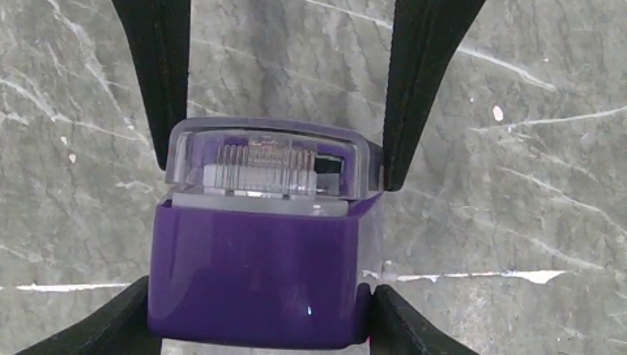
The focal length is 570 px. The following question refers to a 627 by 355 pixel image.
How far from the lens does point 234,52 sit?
306mm

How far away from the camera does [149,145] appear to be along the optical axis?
0.987 ft

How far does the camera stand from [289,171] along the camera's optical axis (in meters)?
0.108

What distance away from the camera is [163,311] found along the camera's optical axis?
0.099 meters

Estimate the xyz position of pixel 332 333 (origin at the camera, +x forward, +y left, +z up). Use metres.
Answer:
(0.100, -0.003, -0.028)

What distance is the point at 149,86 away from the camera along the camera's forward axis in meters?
0.127

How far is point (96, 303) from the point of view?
29.3 centimetres

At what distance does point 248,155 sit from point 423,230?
20.5cm

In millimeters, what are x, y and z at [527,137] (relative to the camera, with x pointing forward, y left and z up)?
(303, -112, 20)

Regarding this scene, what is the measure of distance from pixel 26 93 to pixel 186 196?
0.803 feet

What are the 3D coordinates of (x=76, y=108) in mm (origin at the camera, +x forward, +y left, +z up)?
(303, 128, 37)

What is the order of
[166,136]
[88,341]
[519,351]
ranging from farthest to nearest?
[519,351] → [166,136] → [88,341]

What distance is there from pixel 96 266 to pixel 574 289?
0.253m

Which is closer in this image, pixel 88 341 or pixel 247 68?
pixel 88 341

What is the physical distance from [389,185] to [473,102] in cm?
17.5

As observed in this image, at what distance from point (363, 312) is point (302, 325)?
0.064ft

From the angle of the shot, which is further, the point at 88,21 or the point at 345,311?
the point at 88,21

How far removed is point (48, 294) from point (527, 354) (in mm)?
256

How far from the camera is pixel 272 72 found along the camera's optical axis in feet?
1.002

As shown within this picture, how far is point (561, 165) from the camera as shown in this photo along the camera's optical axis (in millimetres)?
302

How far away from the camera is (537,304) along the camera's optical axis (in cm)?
29.4

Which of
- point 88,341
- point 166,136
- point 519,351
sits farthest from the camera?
point 519,351
